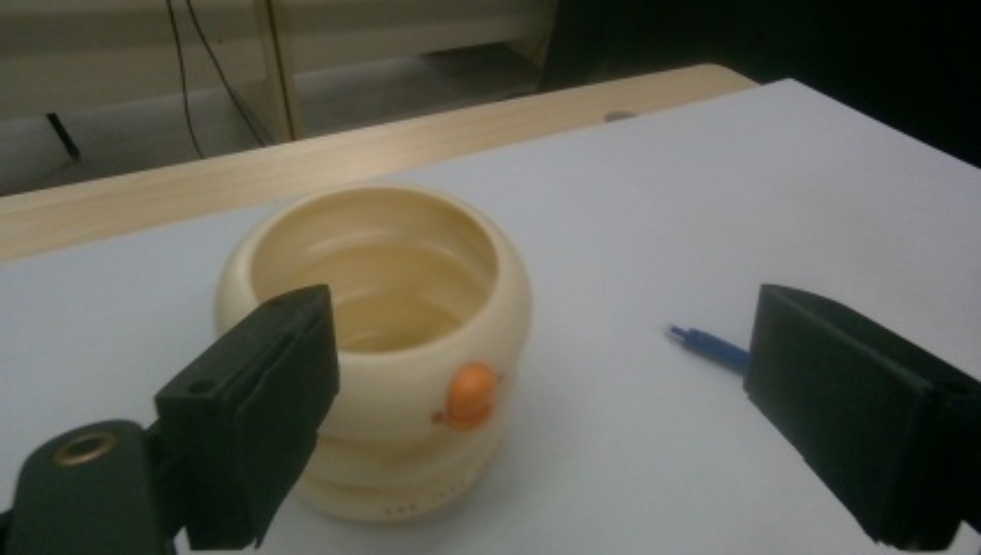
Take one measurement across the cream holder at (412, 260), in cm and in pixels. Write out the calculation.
Physical size ≈ 12.7 cm
Edge pixels: (321, 195), (464, 488)
Size in the image = √((464 − 321)² + (488 − 195)²) = 326 px
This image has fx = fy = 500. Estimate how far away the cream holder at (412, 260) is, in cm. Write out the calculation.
Distance = focal length × physical size / size in the image = 500 × 12.7 / 326 = 19.5 cm
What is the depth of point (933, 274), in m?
0.36
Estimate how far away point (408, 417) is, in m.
0.14
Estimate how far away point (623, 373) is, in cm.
26.5
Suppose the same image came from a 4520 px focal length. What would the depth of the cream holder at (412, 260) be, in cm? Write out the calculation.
Distance = focal length × physical size / size in the image = 4520 × 12.7 / 326 = 176.1 cm
